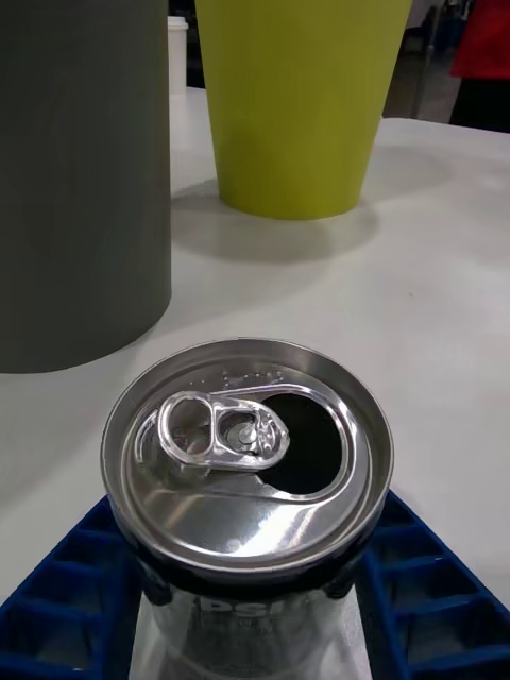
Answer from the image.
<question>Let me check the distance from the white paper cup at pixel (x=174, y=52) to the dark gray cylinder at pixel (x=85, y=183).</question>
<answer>That's roughly 95.3 cm.</answer>
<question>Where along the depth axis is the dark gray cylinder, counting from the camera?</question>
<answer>Maybe 19.2 cm.</answer>
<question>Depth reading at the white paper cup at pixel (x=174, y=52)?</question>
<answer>Close to 93.8 cm.</answer>
